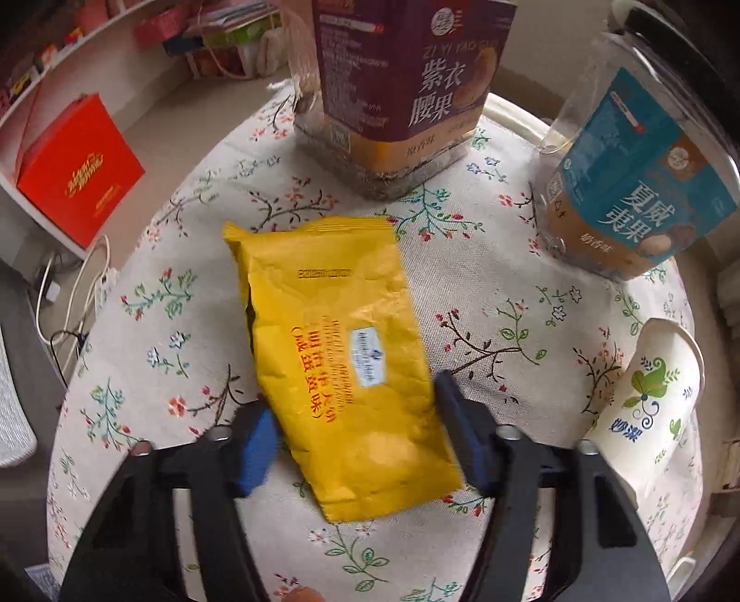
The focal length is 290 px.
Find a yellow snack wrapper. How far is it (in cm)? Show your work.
Position in the image: (342, 375)
Endpoints: (258, 382), (420, 338)
Span in pixels = √((420 − 258)² + (382 − 338)²) = 168 px
Physical span ≈ 6.1 cm
Depth = focal length × physical span / span in pixels = 290 × 6.1 / 168 = 10.5 cm
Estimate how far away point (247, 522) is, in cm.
9.6
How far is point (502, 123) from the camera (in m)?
0.176
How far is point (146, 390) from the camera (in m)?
0.113
